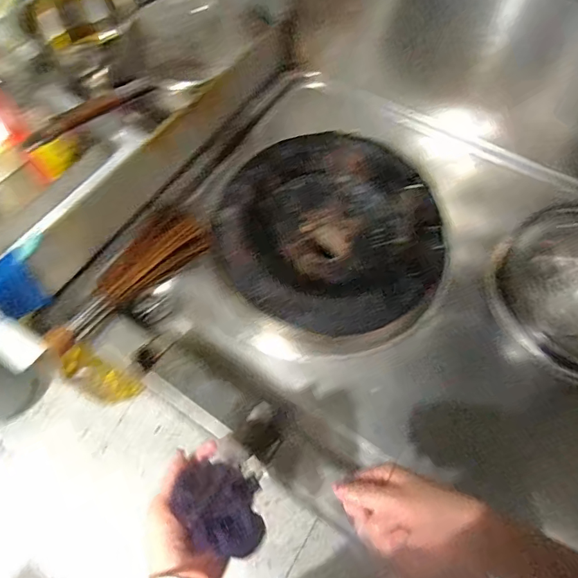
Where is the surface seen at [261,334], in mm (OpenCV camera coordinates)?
(-47, 77, 754)

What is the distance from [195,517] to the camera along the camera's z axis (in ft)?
1.320

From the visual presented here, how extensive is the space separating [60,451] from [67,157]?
109.5 centimetres

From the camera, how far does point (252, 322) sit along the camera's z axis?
0.761 m

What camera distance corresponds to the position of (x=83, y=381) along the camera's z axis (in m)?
1.395

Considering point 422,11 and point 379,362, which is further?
point 422,11

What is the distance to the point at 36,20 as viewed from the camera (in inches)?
41.37

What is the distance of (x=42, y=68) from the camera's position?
105.5 centimetres

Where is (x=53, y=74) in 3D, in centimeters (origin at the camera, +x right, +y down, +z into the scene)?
(-58.3, -53.2, 106.9)

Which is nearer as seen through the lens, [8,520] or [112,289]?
[112,289]

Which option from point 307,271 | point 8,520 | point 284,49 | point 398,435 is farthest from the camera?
point 8,520

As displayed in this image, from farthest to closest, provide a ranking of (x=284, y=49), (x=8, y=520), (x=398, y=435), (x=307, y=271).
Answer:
(x=8, y=520), (x=284, y=49), (x=307, y=271), (x=398, y=435)

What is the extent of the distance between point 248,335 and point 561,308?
0.621m

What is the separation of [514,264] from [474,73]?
52.9 centimetres

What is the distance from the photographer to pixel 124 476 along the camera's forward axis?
1555mm

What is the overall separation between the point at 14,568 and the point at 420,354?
1.545 meters

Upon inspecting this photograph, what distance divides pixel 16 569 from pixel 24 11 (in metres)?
1.653

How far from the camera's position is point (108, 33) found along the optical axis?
1.118 m

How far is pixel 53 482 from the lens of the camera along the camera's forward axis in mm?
1551

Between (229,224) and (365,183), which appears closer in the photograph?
(229,224)

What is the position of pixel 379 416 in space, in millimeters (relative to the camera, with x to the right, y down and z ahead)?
(150, 211, 727)

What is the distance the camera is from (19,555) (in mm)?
1468

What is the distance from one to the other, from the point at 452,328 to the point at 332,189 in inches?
14.26
